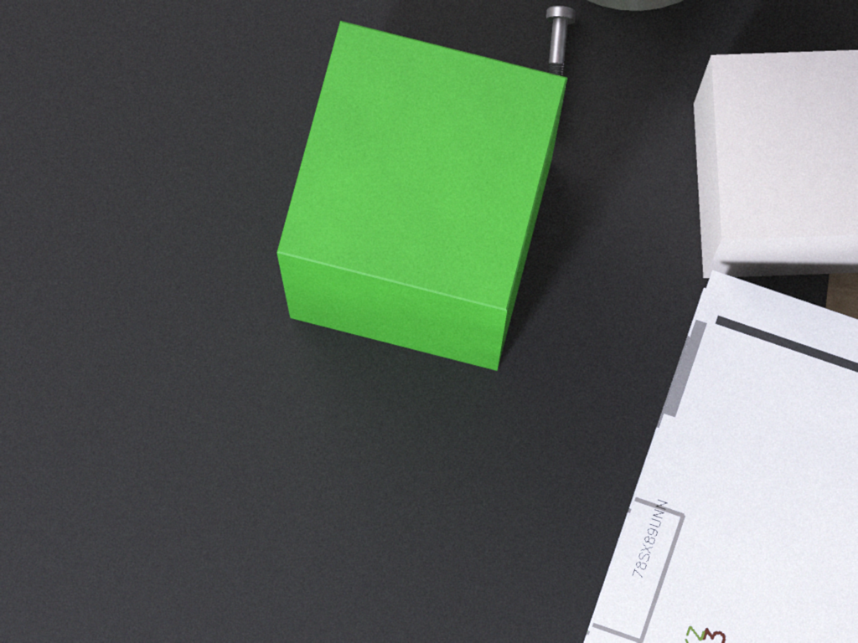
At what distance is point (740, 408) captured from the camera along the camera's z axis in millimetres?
757

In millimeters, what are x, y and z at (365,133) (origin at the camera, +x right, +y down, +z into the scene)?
(-15, -44, 710)

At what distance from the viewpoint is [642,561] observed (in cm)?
74.9

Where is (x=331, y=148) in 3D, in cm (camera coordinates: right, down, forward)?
(-2.3, -4.0, 70.9)

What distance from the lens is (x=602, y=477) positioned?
777 mm

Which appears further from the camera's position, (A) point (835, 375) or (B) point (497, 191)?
(A) point (835, 375)

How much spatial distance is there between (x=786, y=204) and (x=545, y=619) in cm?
12.2

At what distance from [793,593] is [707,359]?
62mm

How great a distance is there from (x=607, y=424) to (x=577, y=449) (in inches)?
0.39

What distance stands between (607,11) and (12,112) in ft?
0.520

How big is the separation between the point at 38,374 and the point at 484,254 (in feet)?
0.459

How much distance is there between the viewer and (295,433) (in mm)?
779

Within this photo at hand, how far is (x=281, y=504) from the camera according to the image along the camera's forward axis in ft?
2.545

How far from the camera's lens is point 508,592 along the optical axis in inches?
30.39

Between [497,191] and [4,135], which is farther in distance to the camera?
[4,135]

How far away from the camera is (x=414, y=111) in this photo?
71.1 cm

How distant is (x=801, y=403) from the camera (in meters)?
0.757

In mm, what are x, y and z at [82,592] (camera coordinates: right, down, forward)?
(-88, 69, 771)

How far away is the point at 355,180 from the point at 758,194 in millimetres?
104

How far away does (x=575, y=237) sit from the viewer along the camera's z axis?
0.789 meters

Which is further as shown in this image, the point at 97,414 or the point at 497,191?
the point at 97,414
